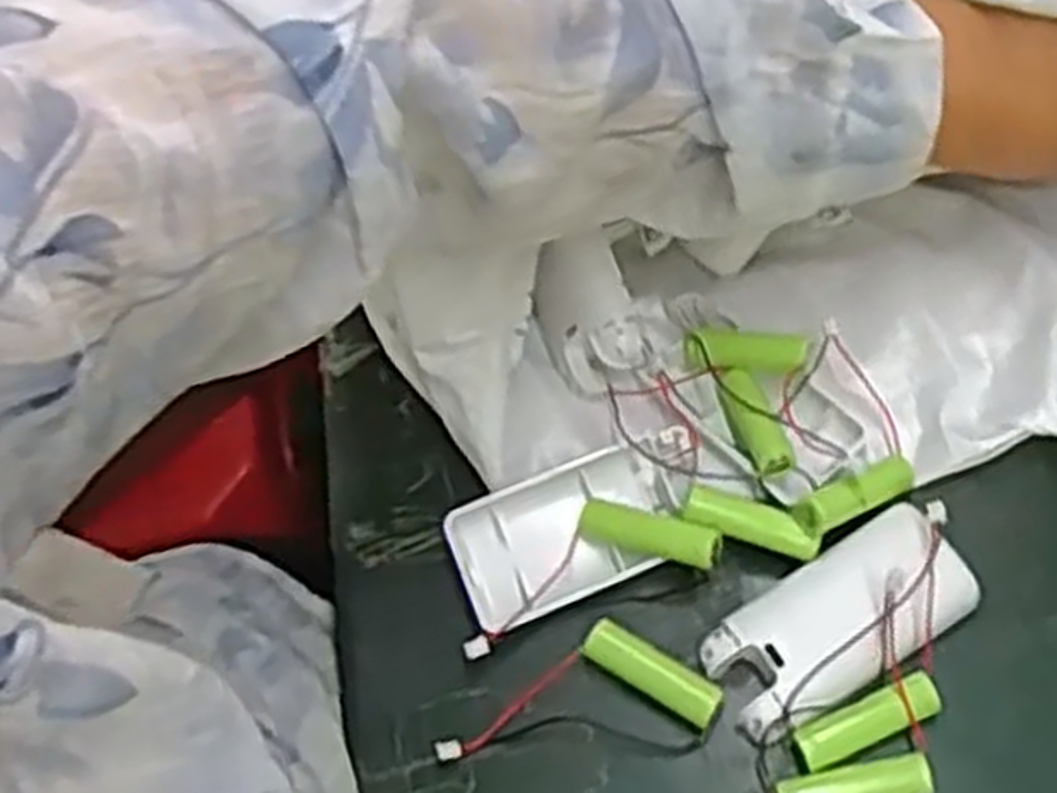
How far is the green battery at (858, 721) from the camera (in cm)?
41.9
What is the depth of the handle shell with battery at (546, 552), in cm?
45.2
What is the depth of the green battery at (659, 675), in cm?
43.0
